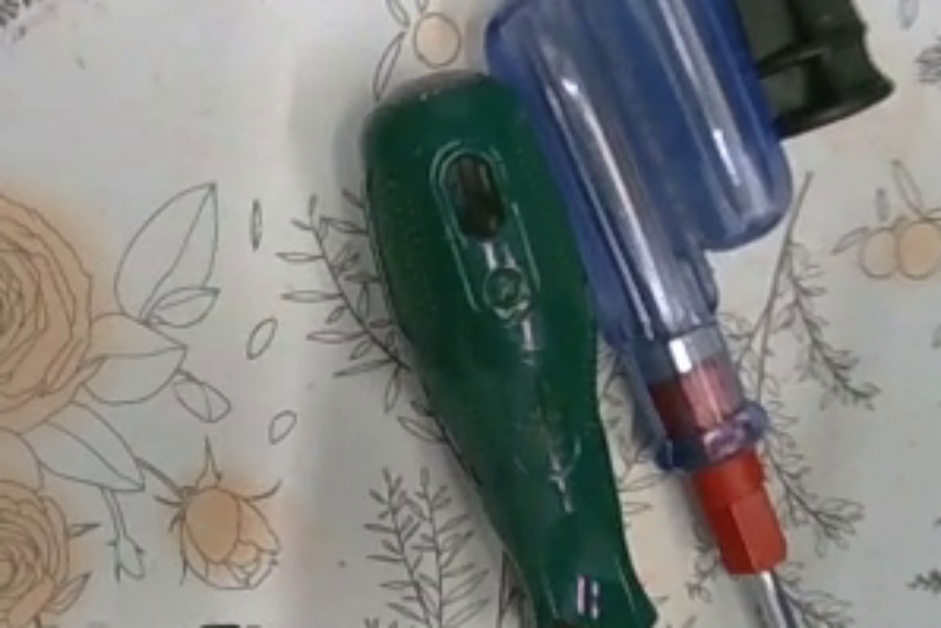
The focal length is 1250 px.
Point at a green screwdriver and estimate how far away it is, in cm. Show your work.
Position in the image: (513, 364)
Opposite edges: (428, 395), (598, 345)
Apparent span = √((598 - 428)² + (395 - 345)²) = 177 px
Physical span ≈ 2.8 cm
Depth = focal length · physical span / apparent span = 1250 · 2.8 / 177 = 19.8 cm
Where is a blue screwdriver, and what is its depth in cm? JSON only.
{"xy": [655, 130], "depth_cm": 19.5}
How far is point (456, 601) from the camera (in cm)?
22.4
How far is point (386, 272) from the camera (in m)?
0.19
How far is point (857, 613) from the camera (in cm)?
23.3
